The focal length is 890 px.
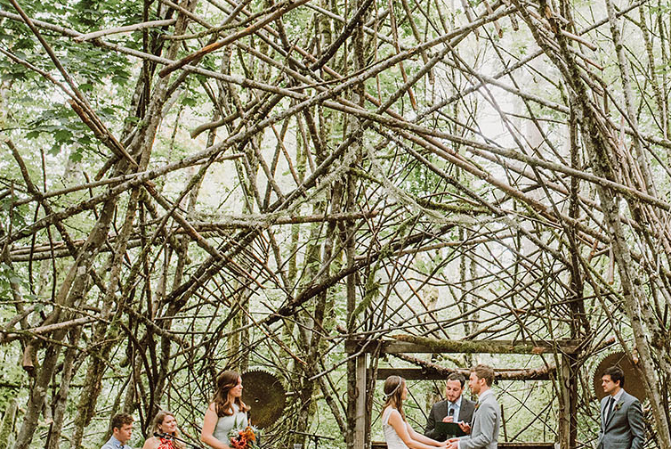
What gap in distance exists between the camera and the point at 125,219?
217 inches

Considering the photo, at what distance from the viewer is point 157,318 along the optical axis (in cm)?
654

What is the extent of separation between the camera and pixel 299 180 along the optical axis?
7.96 m

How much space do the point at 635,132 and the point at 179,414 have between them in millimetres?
7031

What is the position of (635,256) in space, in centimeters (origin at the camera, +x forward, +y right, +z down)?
(499, 174, 19)

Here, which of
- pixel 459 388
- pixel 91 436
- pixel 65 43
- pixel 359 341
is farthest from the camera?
pixel 91 436

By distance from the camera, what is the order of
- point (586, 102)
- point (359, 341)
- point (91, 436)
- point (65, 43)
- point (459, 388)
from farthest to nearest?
point (91, 436) → point (359, 341) → point (459, 388) → point (65, 43) → point (586, 102)

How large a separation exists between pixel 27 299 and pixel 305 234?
554 centimetres

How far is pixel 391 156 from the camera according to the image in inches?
315

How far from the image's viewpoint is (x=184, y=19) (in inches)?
215

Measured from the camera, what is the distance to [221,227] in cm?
590

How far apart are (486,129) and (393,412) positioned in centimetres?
1379

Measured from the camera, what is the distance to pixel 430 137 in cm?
515

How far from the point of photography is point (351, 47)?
22.1ft

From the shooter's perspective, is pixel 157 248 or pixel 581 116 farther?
pixel 157 248

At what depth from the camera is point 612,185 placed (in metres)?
4.40

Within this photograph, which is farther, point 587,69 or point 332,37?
point 332,37

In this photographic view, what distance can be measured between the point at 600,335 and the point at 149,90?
217 inches

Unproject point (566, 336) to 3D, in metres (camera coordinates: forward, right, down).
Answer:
(10.34, 2.73, 1.33)

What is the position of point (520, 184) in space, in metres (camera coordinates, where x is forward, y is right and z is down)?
(7.80, 1.65, -0.35)

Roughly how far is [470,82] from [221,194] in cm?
1325

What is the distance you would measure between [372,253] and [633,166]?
4174 mm
